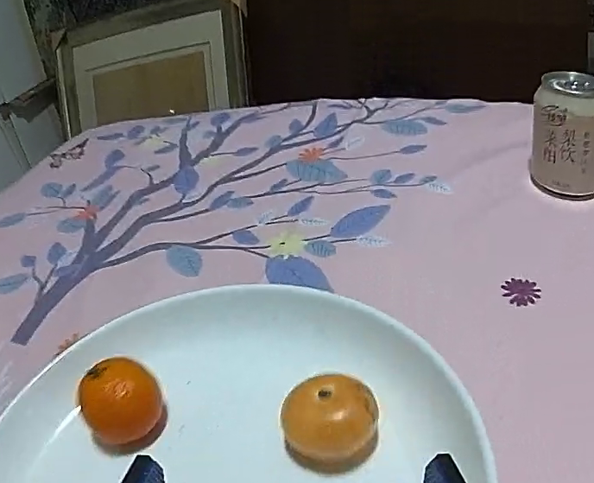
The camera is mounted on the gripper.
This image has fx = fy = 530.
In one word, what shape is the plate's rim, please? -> Round
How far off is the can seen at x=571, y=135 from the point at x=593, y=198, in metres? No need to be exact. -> 0.06 m
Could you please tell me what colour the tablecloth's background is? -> Light pink
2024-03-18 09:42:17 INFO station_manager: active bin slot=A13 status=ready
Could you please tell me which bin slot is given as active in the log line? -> The active bin slot is A13.
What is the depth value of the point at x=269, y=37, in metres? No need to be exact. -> 1.31 m
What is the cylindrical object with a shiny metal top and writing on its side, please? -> A drink can
